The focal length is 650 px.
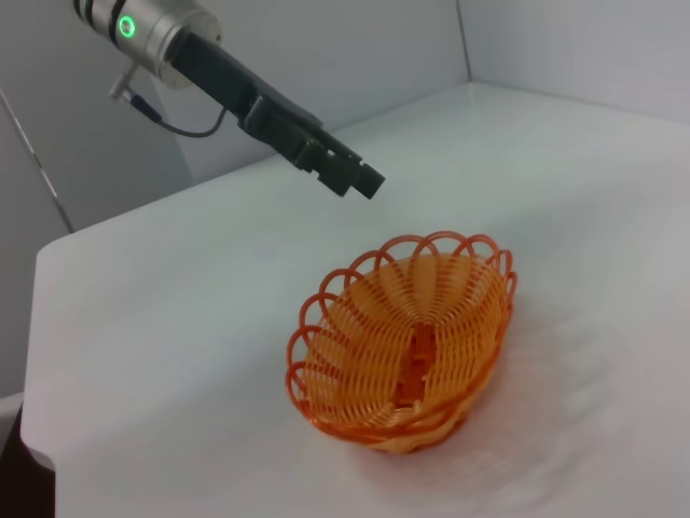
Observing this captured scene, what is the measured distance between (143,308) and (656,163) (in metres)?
0.420

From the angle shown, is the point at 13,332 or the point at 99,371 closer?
the point at 99,371

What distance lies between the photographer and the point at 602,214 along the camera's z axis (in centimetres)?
46.1

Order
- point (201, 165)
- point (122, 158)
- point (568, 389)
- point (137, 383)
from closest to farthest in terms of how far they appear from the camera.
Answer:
1. point (568, 389)
2. point (137, 383)
3. point (201, 165)
4. point (122, 158)

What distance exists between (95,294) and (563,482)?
0.457 meters

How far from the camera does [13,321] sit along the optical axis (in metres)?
1.150

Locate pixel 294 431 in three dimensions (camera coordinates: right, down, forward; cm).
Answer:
(-3.0, 9.0, 34.6)

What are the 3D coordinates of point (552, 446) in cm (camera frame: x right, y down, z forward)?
(8.8, 8.1, 28.8)

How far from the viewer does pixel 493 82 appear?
2.707ft

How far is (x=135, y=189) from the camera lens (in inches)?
45.06

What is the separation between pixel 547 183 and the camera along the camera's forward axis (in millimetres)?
530

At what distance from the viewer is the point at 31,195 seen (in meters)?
1.097

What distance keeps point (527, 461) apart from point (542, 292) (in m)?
0.135

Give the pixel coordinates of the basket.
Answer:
(404, 343)

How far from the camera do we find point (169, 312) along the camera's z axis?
51.3 centimetres

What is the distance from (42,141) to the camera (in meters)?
1.063

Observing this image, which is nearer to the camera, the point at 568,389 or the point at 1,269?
the point at 568,389
